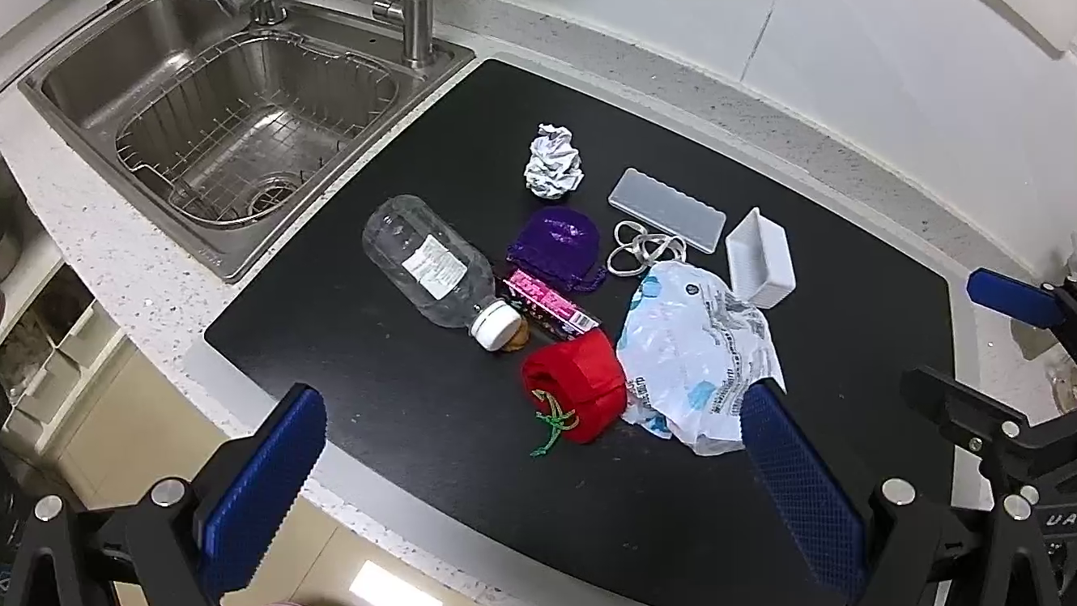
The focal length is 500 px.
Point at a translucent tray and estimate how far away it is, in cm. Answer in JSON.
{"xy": [666, 210], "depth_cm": 44.6}
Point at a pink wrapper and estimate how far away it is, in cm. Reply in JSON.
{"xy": [551, 300], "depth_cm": 35.9}
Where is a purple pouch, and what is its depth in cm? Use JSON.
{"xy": [556, 242], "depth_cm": 41.5}
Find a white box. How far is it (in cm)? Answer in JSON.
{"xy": [761, 258], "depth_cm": 38.7}
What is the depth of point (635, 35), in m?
0.539
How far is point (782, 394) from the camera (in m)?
0.096
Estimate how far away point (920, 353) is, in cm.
39.3
